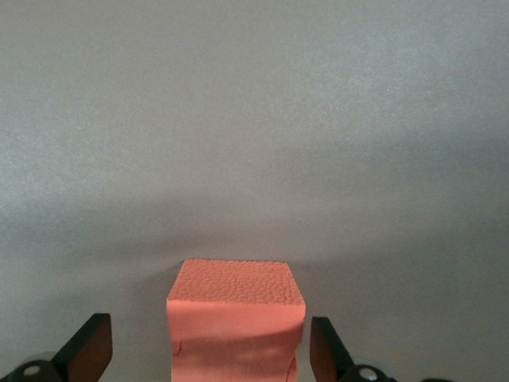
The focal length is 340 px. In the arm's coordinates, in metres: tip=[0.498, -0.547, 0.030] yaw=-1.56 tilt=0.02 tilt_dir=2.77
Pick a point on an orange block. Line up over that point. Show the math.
Orange block: pixel (234, 344)
Spot straight below the gripper: (211, 335)
Gap right in the image ~ 0.011 m
Gap up in the image ~ 0.008 m, after correcting for the viewing angle (in raw pixels, the point is below the landing spot)
Image right, in the arm's axes = (cos(yaw), sin(yaw)) = (cos(-1.56), sin(-1.56)) = (0.011, -1.000)
Image up, in the arm's axes = (-sin(yaw), cos(yaw)) = (1.000, 0.011)
Move = gap right * image right + gap up * image up = 0.011 * (0.011, -1.000) + 0.008 * (1.000, 0.011) = (0.008, -0.011) m
New position = tip + move = (0.498, -0.547) + (0.008, -0.011) = (0.506, -0.558) m
Length of the move = sqrt(0.008**2 + (-0.011)**2) = 0.014 m
Already lined up (within 0.02 m)? 0.014 < 0.02, so yes
